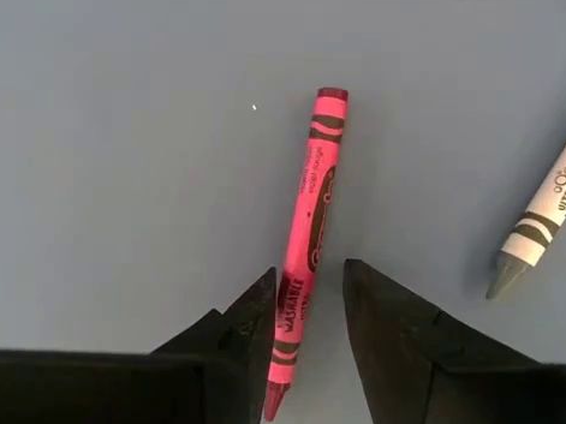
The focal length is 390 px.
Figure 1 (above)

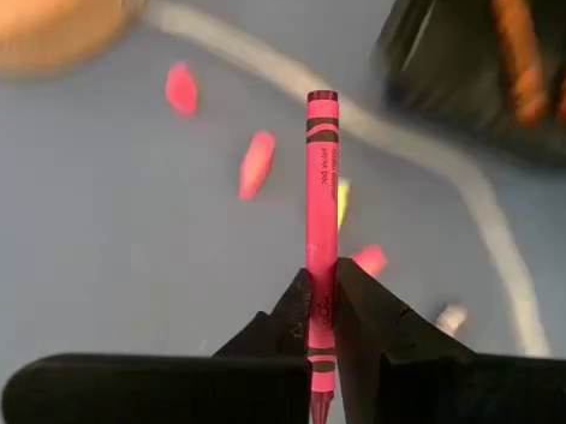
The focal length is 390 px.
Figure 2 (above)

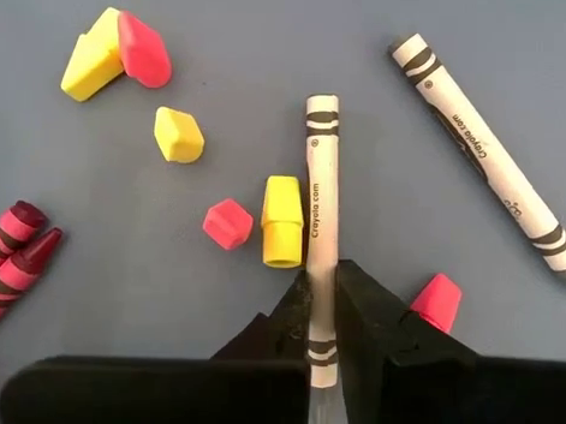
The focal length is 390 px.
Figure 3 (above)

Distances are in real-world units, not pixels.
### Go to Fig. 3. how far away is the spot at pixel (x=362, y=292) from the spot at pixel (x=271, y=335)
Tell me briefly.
2.8 cm or so.

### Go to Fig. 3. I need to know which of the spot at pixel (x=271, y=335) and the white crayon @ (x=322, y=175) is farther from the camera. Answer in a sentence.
The farther one is the white crayon @ (x=322, y=175).

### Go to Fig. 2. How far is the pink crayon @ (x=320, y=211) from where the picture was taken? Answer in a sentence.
It's roughly 9.8 cm from the lens.

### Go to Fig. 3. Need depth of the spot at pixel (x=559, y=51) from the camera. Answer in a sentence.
Its depth is about 11.6 cm.

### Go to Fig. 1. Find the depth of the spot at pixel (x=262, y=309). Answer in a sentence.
It's about 7.5 cm away.

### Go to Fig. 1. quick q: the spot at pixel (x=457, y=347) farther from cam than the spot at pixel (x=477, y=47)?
No.

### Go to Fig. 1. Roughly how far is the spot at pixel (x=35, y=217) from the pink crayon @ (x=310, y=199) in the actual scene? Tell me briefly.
Around 8.7 cm, point to point.

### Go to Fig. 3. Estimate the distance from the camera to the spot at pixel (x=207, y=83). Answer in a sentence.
It's roughly 10.8 cm from the lens.

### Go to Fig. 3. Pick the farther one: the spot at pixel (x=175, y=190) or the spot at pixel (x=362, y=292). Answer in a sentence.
The farther one is the spot at pixel (x=175, y=190).

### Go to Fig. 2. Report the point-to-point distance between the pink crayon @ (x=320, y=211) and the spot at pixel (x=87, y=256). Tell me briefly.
13.0 cm

